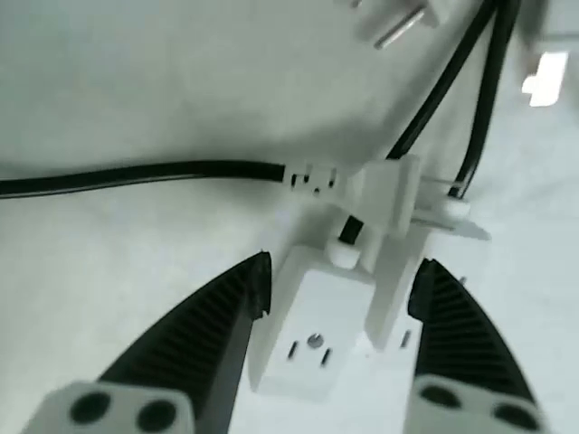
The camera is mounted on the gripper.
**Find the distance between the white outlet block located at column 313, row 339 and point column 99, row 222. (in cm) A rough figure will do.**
8

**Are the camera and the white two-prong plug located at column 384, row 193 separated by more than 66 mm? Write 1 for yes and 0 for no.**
1

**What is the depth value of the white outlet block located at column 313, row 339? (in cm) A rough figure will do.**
14

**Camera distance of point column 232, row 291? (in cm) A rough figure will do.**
11

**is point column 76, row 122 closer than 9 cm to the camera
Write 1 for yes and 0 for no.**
0

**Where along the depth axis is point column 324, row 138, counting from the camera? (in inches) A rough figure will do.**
5

